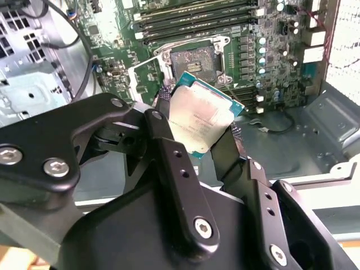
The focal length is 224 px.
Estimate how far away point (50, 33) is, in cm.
30.7
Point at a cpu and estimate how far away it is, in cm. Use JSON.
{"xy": [202, 120], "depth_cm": 14.5}
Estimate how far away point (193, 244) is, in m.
0.06
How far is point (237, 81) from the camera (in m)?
0.33
